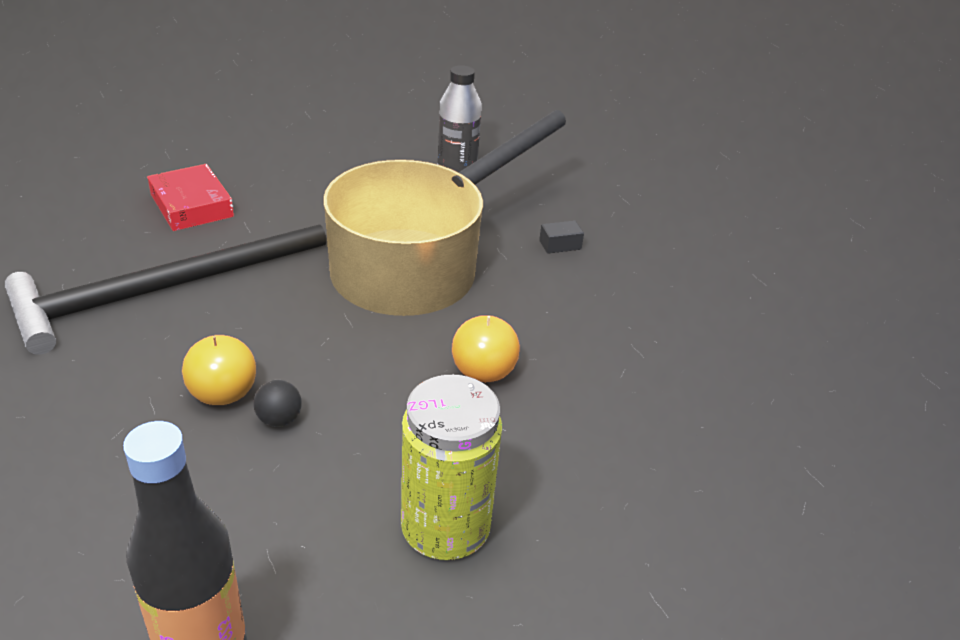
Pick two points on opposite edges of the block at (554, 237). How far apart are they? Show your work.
Physical span ≈ 5.2 cm
Opposite edges: (539, 239), (583, 234)
Span in the image = √((583 - 539)² + (239 - 234)²) = 44 px
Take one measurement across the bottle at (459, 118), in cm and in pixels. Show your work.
Physical span ≈ 5.2 cm
Opposite edges: (439, 117), (480, 120)
Span in the image = √((480 - 439)² + (120 - 117)²) = 41 px
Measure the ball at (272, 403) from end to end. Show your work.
Physical span ≈ 4.2 cm
Opposite edges: (253, 403), (301, 403)
Span in the image = 301 - 253 = 48 px
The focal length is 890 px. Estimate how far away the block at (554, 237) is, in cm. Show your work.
Depth = focal length × physical span / span in the image = 890 × 5.2 / 44 = 105.2 cm
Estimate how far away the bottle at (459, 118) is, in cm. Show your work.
Depth = focal length × physical span / span in the image = 890 × 5.2 / 41 = 112.9 cm
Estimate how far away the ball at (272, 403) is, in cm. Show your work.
Depth = focal length × physical span / span in the image = 890 × 4.2 / 48 = 77.9 cm
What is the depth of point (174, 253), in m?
1.008
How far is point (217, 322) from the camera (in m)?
0.919
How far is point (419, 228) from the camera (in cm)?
106.8
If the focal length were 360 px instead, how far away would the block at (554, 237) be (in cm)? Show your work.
Depth = focal length × physical span / span in the image = 360 × 5.2 / 44 = 42.5 cm
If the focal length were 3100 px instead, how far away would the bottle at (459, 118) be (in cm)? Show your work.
Depth = focal length × physical span / span in the image = 3100 × 5.2 / 41 = 393.2 cm
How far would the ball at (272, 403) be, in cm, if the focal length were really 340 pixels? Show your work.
Depth = focal length × physical span / span in the image = 340 × 4.2 / 48 = 29.8 cm
